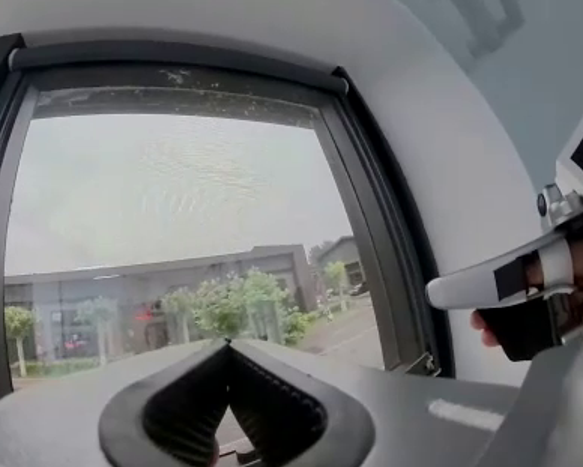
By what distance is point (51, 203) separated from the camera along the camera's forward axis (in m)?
0.23

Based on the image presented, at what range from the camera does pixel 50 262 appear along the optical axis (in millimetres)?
215

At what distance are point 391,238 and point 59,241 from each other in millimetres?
666

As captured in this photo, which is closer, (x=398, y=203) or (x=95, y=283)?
(x=95, y=283)

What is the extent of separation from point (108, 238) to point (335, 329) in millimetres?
463

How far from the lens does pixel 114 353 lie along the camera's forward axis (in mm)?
242

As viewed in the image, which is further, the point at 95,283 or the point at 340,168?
the point at 340,168

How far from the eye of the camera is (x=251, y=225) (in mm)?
427

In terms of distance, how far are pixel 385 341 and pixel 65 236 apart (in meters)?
0.69

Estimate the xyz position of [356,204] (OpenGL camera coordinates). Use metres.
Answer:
(0.168, 0.072, -0.595)

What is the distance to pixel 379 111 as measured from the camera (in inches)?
23.66

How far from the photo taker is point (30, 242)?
20.0 cm

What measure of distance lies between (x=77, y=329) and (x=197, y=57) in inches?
22.37

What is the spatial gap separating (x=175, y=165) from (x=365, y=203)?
18.05 inches

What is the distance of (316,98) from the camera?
607 mm

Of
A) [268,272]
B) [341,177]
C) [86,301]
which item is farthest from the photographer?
[341,177]

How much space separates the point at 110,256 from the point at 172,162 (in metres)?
0.21

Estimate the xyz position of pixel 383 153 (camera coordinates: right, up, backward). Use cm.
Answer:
(24.8, 20.3, -59.1)

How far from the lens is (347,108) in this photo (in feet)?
2.04

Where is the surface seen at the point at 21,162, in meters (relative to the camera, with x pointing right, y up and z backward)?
(-0.459, 0.131, -0.207)

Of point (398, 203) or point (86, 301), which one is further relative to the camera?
point (398, 203)

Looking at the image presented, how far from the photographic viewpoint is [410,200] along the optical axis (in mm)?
559

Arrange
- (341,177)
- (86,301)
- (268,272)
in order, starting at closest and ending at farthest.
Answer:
(86,301)
(268,272)
(341,177)
